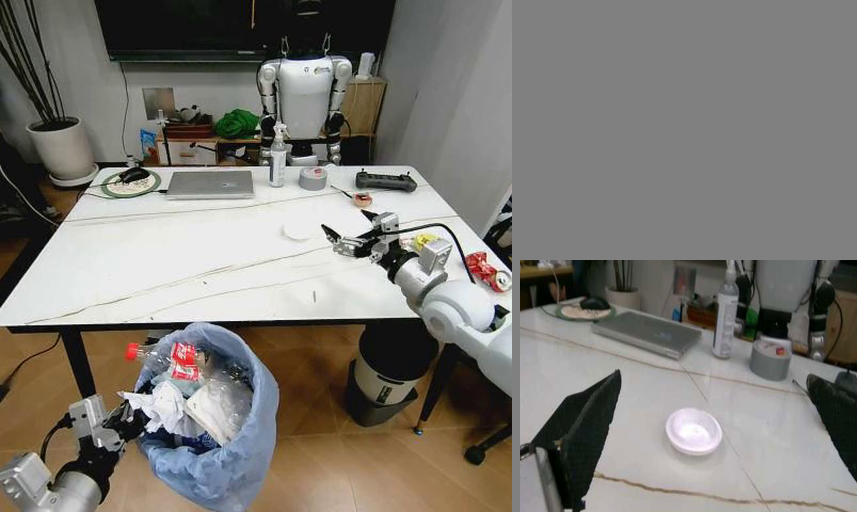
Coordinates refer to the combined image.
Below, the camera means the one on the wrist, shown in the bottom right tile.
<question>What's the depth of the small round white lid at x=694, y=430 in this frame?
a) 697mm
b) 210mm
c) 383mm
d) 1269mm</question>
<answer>c</answer>
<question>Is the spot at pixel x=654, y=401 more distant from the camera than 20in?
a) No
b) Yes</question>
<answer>a</answer>
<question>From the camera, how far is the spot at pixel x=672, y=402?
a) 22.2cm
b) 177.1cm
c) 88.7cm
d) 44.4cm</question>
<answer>d</answer>
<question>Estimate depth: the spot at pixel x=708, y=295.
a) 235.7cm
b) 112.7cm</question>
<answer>a</answer>
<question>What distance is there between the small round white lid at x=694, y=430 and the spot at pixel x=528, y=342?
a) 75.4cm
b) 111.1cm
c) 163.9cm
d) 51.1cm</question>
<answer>d</answer>
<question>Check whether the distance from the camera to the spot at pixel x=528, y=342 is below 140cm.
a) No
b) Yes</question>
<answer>b</answer>
